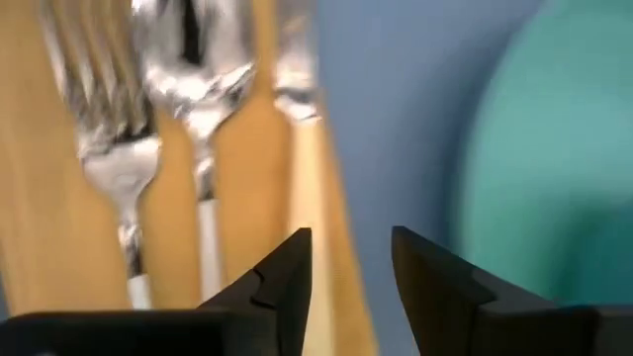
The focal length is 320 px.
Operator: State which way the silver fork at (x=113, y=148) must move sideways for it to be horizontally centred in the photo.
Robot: right
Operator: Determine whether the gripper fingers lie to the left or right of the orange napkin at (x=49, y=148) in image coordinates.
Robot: right
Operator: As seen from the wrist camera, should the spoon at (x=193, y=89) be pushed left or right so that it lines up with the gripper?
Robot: right
